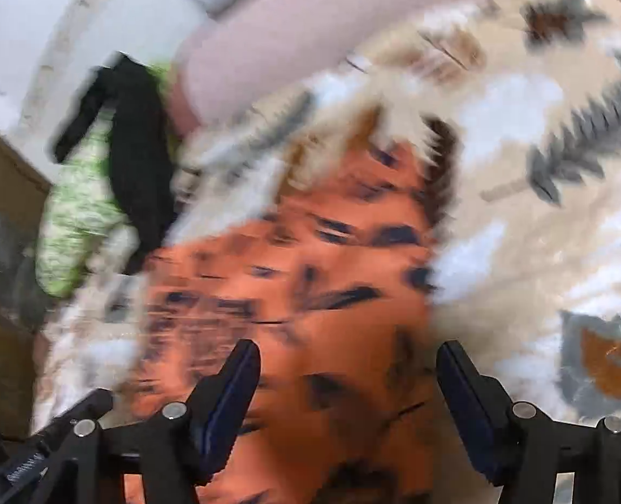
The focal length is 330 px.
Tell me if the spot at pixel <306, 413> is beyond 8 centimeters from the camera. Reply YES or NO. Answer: YES
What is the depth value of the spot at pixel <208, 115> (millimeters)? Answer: 551
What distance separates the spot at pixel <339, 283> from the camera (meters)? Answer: 0.183
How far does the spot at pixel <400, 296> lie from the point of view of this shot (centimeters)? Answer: 15.6
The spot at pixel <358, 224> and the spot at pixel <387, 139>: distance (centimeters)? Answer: 15.6
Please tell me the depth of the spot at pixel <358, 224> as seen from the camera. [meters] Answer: 0.201
